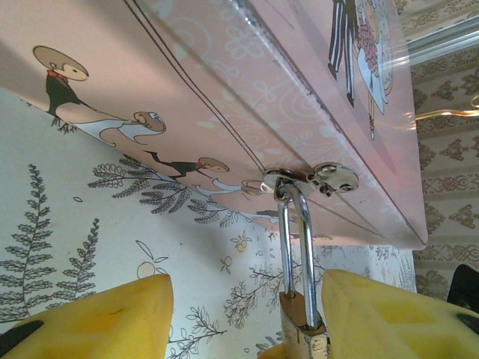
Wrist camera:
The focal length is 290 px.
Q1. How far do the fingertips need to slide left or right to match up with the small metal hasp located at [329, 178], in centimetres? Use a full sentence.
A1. The off-center distance of the small metal hasp located at [329, 178] from the gripper centerline is 2.9cm to the right.

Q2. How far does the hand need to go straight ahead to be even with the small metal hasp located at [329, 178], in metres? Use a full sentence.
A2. Along the tool axis, the small metal hasp located at [329, 178] sits beyond the tool tip by 0.024m.

